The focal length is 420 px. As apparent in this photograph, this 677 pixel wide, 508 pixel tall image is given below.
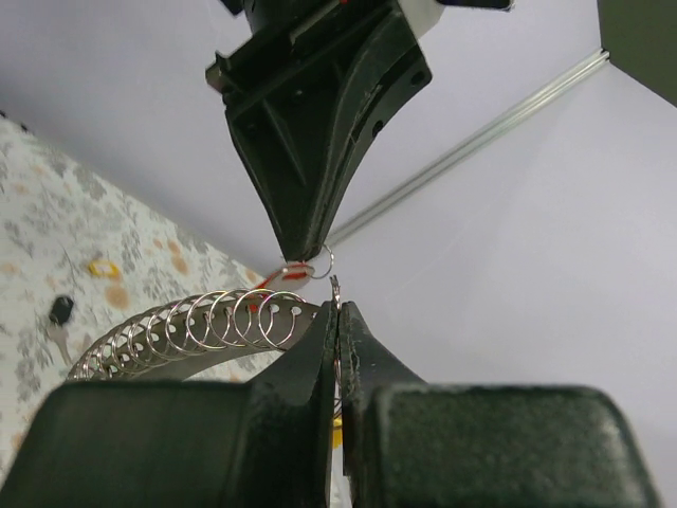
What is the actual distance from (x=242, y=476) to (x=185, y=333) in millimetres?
132

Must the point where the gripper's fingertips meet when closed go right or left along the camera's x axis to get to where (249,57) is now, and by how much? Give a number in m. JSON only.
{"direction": "left", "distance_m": 0.044}

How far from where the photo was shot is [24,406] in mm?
400

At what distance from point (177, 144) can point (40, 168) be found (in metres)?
0.239

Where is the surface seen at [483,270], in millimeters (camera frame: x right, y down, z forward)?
(294, 24, 857)

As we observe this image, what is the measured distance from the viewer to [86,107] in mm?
682

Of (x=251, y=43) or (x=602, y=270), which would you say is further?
(x=602, y=270)

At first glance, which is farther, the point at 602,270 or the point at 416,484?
the point at 602,270

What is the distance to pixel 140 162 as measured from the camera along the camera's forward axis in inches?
30.74

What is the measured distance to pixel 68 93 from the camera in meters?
0.658

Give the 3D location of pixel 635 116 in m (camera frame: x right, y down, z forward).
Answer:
(0.597, -0.289, 0.833)

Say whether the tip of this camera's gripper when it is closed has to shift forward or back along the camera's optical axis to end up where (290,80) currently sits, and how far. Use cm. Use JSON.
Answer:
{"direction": "forward", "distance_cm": 4.6}

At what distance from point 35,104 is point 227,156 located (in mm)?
318

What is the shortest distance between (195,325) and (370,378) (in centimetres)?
9.2

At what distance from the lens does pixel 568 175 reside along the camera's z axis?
0.853 metres

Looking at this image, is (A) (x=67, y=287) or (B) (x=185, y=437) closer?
(B) (x=185, y=437)

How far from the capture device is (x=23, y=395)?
405 millimetres

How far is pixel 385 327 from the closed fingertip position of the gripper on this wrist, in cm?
78.4

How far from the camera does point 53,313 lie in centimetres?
47.3

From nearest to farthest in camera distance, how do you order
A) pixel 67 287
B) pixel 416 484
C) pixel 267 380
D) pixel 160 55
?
pixel 416 484 → pixel 267 380 → pixel 67 287 → pixel 160 55

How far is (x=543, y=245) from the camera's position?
81.7 cm

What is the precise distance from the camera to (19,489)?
30 millimetres

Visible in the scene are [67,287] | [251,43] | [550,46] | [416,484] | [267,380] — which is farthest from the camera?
[550,46]

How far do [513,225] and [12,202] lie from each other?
851 millimetres

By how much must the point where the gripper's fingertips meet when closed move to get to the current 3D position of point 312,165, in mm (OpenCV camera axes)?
(-13, -63, 49)

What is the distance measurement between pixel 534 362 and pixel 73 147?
902 millimetres

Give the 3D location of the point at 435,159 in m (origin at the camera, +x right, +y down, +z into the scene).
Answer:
(0.227, -0.242, 1.007)
